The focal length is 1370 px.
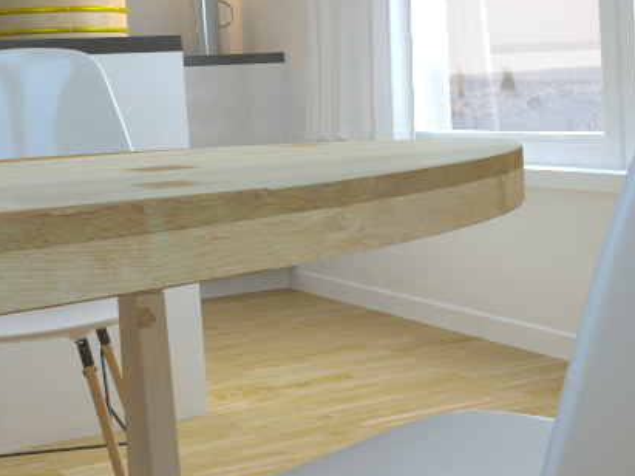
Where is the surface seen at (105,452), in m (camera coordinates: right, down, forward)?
(-0.48, 0.49, 3.23)

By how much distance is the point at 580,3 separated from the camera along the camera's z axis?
148 inches

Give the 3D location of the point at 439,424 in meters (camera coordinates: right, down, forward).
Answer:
(0.12, 0.18, 1.33)

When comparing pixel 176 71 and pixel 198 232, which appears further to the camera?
pixel 176 71

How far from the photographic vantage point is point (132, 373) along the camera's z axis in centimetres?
162

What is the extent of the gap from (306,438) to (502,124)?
1.41 m

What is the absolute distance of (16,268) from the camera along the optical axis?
100 centimetres

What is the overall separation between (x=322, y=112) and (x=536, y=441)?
12.0ft

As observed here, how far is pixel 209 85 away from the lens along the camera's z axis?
5.34 meters

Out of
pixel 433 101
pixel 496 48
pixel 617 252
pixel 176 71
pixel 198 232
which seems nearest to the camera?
pixel 617 252

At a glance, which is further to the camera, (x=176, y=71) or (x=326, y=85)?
(x=326, y=85)

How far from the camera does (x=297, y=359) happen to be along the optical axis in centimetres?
414

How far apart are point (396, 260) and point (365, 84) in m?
0.63

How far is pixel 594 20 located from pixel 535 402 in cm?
109

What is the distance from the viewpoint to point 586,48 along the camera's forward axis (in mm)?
3749

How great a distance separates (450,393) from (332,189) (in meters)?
2.42

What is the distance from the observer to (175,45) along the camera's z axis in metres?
3.41

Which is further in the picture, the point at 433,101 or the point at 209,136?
the point at 209,136

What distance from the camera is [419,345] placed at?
4.21m

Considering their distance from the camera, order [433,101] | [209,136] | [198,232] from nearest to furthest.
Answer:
[198,232], [433,101], [209,136]

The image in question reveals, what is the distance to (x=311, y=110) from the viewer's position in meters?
5.07

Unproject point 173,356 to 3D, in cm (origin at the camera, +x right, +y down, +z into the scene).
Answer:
(-35, 29, 346)

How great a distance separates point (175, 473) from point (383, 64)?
304cm
